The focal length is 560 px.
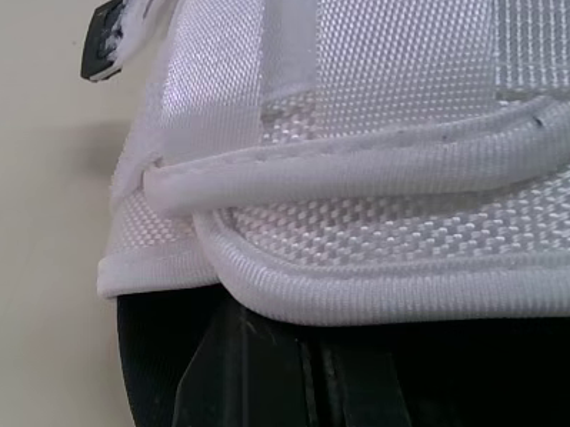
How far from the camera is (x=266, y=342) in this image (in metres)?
0.062

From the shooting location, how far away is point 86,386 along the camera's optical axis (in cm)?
11.1

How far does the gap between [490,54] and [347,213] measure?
26 mm

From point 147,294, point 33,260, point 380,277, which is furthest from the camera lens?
point 33,260

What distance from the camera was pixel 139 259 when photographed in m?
0.085

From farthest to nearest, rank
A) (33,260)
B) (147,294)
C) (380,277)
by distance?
(33,260) → (147,294) → (380,277)

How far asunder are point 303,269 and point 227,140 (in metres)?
0.020

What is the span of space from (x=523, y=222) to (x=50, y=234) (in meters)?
0.113

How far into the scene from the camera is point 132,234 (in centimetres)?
8.6

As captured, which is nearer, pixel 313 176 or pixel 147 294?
pixel 313 176

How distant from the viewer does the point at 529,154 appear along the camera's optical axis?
66 mm

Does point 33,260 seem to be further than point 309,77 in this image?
Yes

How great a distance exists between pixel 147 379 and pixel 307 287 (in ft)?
0.165

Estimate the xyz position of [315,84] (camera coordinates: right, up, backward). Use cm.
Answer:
(0.4, 1.6, -7.0)

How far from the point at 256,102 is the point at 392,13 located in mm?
20

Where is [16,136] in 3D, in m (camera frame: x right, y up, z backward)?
(-0.081, 0.023, -0.162)

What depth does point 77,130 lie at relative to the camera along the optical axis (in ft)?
0.518

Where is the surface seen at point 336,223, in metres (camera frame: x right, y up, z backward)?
(0.006, -0.001, -0.065)

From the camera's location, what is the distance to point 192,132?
0.075 metres

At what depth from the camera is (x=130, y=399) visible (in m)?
0.100

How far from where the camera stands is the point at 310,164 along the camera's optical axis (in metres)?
0.066
